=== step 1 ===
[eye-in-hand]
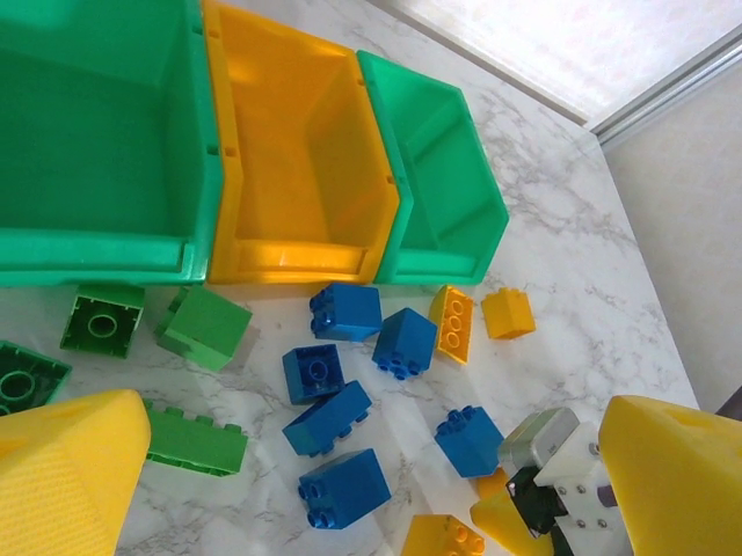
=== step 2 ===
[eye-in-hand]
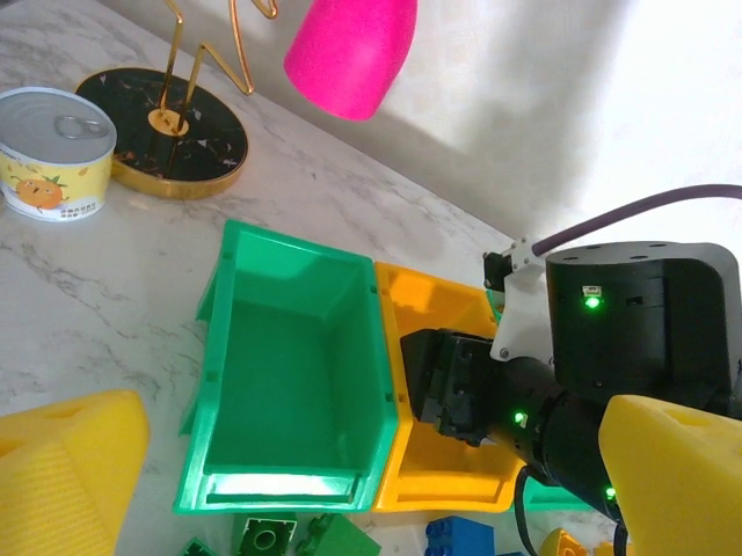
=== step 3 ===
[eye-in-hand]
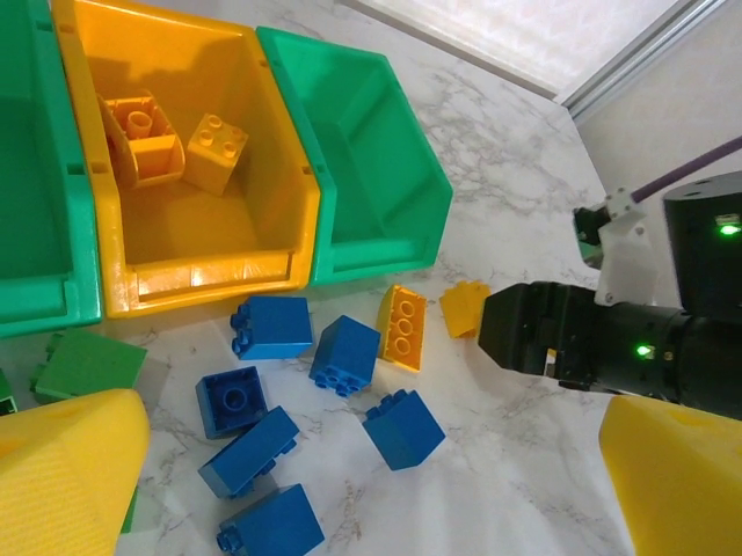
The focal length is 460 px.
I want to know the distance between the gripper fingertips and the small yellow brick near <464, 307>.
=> Something like 0.30 m.
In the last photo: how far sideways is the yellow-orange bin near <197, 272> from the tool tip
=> Roughly 0.10 m left for the yellow-orange bin near <197, 272>.
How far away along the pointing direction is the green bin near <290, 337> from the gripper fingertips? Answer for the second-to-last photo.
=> It's 0.24 m.
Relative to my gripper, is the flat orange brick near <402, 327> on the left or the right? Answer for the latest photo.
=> Right!
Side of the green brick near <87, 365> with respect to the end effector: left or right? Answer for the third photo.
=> Going by the photo, left.
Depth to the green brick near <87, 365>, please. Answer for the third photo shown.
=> The green brick near <87, 365> sits about 0.22 m away.
